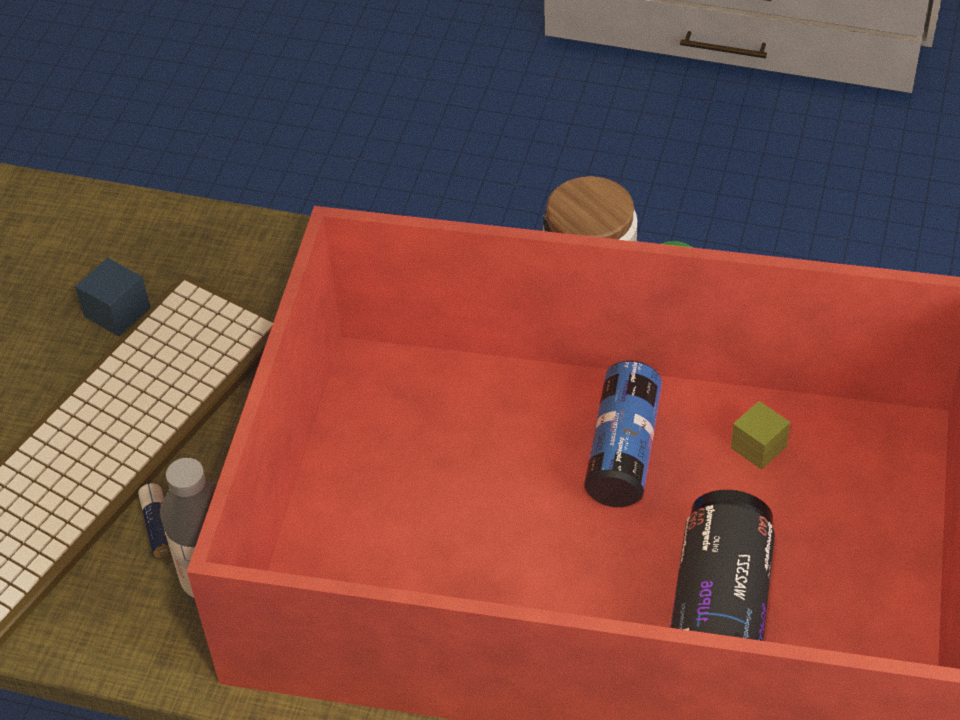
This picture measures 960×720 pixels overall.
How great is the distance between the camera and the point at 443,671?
4.813 ft

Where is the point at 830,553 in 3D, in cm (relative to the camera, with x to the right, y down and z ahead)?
(30.5, 16.8, 161.1)

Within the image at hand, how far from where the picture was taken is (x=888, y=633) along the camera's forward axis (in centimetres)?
155.7

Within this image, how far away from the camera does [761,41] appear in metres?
3.366

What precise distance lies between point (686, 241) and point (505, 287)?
59.50 inches

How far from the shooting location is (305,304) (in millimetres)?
1641

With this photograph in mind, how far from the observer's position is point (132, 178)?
10.885 ft

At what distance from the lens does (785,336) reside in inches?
65.80

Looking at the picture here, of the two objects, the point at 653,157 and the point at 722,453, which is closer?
the point at 722,453

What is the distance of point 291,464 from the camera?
1661 millimetres

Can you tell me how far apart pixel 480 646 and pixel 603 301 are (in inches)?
15.40

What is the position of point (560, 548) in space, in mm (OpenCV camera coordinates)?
(71, 166, 1626)

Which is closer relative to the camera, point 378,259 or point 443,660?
point 443,660

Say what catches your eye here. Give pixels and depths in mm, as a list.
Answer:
- keyboard [117, 434]: 1711 mm
- block [760, 435]: 1651 mm

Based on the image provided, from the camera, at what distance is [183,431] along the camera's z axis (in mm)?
1713

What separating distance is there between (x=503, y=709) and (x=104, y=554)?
1.309 feet

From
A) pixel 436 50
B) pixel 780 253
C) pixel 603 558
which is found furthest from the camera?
pixel 436 50

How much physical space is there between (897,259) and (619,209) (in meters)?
1.540
